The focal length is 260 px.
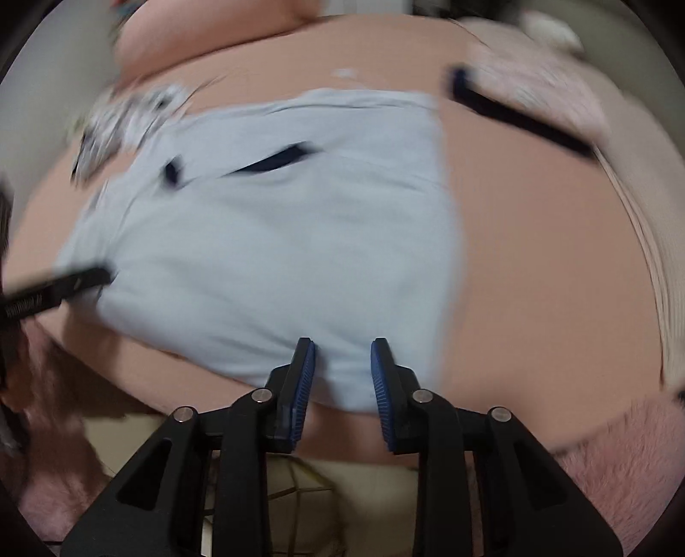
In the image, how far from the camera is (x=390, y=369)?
0.314 ft

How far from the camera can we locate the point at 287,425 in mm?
68

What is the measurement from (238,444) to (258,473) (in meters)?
0.011

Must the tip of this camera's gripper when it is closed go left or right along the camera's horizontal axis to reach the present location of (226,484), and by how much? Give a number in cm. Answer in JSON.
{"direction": "left", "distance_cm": 2.6}

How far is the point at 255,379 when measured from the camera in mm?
140

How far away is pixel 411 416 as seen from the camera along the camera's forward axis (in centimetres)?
7.2

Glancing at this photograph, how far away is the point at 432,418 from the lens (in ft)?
0.215

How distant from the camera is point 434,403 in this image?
2.87 inches

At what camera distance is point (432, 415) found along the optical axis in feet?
0.220

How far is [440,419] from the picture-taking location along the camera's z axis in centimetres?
6.5

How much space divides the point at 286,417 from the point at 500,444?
0.063m

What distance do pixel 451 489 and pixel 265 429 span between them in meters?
0.052

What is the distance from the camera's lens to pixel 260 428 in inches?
2.56

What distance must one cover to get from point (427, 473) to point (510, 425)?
0.110 feet

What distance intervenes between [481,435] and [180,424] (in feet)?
0.296

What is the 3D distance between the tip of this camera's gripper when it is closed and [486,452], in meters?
0.085

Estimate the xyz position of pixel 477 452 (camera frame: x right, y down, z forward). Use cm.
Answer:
(4.2, 5.3, 6.1)

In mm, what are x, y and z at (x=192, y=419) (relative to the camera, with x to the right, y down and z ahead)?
(-45, 42, 62)

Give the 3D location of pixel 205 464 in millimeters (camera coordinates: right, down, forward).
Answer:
(-39, 53, 55)
